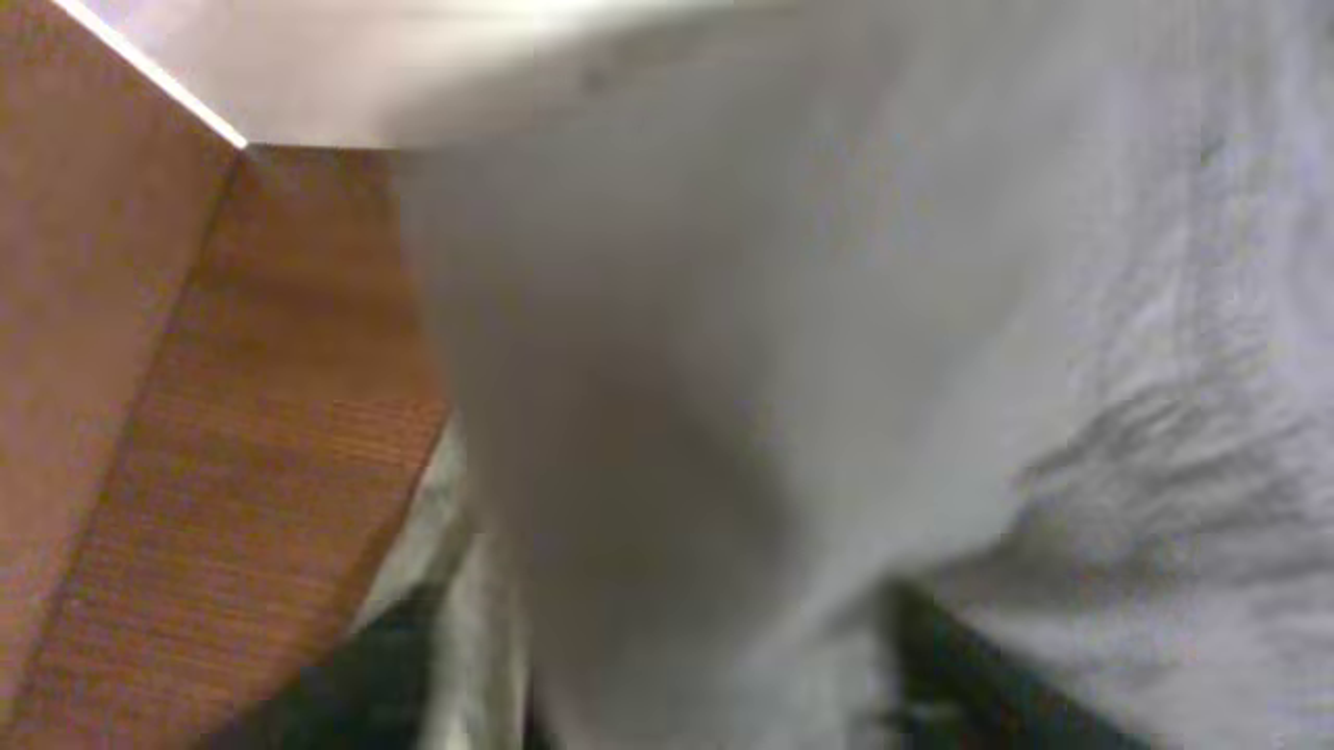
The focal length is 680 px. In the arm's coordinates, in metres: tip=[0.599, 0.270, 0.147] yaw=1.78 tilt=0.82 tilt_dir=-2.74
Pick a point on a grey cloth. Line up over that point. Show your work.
Grey cloth: at (836, 376)
Going straight down, the gripper lands at: (751, 617)
Offset right in the picture: about 0.035 m
Offset up in the picture: about 0.089 m
Picture right, in the arm's axes = (cos(yaw), sin(yaw)) = (cos(1.78), sin(1.78)) = (-0.208, 0.978)
Picture up, in the arm's axes = (-sin(yaw), cos(yaw)) = (-0.978, -0.208)
Move = offset right * picture right + offset up * picture up = 0.035 * (-0.208, 0.978) + 0.089 * (-0.978, -0.208) = (-0.094, 0.016) m
Goal = tip + move = (0.599, 0.270) + (-0.094, 0.016) = (0.505, 0.286) m
Distance to move = sqrt((-0.094)^2 + 0.016^2) = 0.095 m
Already lined up (within 0.02 m)? 0.095 >= 0.02, so no
